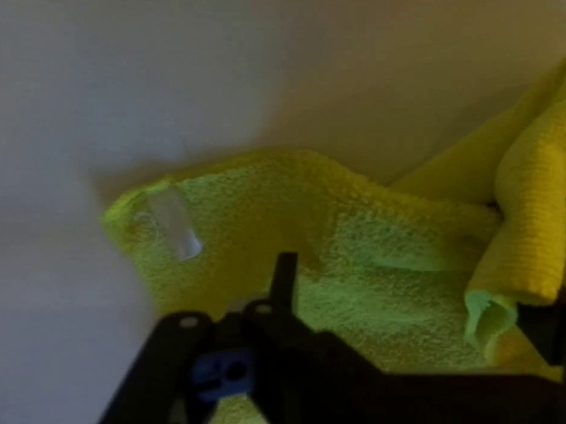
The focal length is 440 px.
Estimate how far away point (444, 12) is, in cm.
16.0
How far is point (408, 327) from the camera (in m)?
0.20
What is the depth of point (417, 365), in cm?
20.5
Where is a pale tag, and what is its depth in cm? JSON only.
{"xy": [176, 223], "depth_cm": 23.0}
